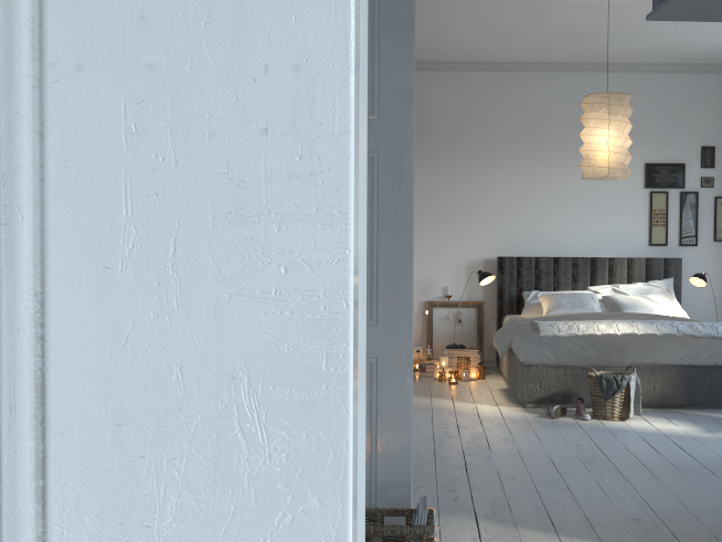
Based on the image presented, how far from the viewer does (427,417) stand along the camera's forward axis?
21.4ft

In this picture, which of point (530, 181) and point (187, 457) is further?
point (530, 181)

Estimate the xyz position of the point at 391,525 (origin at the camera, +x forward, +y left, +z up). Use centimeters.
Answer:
(313, -10, -82)

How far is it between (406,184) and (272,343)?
3.03 meters

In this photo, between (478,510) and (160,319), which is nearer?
(160,319)

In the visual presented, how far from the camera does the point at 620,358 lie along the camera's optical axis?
6.79 metres

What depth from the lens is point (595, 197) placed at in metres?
8.94

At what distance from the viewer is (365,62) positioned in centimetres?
66

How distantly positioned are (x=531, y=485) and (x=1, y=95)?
4.55m

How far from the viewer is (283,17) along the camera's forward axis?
0.39 metres

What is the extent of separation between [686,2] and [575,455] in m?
3.64

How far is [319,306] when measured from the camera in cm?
39

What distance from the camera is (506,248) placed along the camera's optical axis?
9007mm

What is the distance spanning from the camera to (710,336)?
6.78m

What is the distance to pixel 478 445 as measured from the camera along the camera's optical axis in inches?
222

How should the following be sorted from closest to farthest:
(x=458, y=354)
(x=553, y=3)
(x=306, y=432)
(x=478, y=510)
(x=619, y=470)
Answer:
(x=306, y=432) → (x=478, y=510) → (x=619, y=470) → (x=553, y=3) → (x=458, y=354)

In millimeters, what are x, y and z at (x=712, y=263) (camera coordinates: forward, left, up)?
(8899, -3258, 72)

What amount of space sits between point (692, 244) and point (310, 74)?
29.6 feet

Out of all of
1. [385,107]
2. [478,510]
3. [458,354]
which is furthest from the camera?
[458,354]

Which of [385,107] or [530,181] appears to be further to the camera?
[530,181]

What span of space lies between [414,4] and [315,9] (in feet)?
10.2

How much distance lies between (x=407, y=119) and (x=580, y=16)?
13.5 ft

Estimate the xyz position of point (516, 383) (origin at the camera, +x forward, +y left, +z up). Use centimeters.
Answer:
(729, -117, -85)
